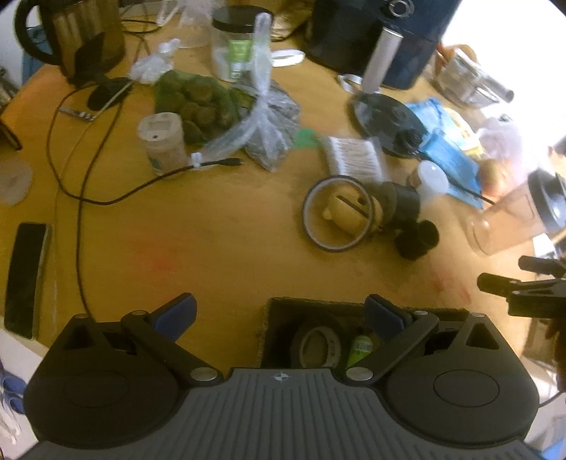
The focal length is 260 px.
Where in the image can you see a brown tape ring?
(337,212)

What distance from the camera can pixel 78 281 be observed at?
0.780 feet

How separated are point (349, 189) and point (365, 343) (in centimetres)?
16.3

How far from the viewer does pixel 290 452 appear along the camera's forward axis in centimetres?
3.7

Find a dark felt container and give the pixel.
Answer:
(353, 307)

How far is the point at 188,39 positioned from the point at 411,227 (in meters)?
0.533

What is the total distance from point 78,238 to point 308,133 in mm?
335

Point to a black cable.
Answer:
(81, 195)

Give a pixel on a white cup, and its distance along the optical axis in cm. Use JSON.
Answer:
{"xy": [431, 180], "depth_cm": 28.5}

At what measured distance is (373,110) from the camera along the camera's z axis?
0.362 metres

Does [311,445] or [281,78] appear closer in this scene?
[311,445]

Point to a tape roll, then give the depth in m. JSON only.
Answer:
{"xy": [318, 345], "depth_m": 0.240}

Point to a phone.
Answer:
(26, 279)

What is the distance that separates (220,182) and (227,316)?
0.153 m

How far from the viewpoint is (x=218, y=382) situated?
0.059m

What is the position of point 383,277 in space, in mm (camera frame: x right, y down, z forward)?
(114, 45, 285)

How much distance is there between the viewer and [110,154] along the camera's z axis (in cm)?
30.0

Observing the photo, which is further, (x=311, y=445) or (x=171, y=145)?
(x=171, y=145)

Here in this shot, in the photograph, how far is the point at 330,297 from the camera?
0.270m

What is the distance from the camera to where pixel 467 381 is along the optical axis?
0.047 metres

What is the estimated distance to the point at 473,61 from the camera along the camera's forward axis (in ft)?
1.125

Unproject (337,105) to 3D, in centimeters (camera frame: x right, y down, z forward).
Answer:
(8.4, -20.8, 37.3)

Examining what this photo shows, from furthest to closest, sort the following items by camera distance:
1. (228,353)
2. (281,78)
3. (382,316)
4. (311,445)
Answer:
(281,78) → (228,353) → (382,316) → (311,445)
